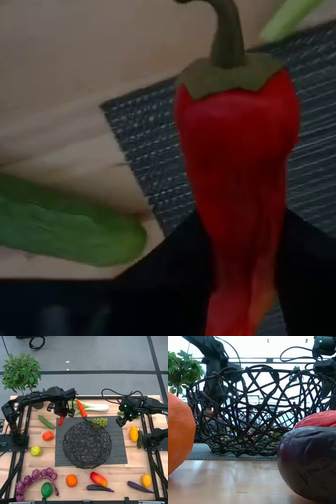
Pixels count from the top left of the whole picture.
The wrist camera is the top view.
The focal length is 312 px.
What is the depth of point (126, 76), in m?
0.184
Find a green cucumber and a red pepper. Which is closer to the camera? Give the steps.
Green cucumber: pixel (18, 216), depth: about 18.3 cm
Red pepper: pixel (238, 173), depth: about 7.6 cm
Compare the depths: 7.6 < 18.3
Closer: red pepper
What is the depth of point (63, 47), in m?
0.176
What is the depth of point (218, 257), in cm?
8.7
